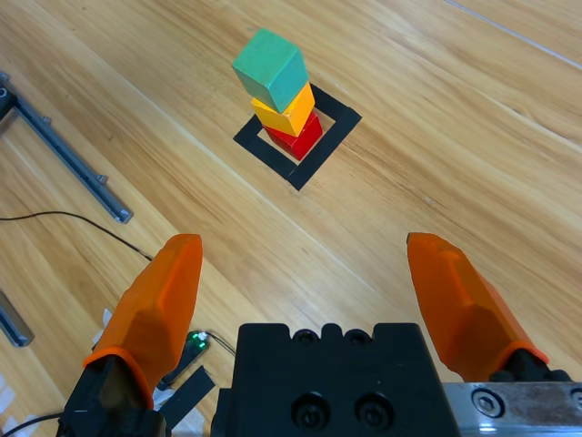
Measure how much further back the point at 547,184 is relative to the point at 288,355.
23.9 cm.
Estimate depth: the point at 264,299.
36.2 cm.
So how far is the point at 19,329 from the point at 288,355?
46.8 cm.
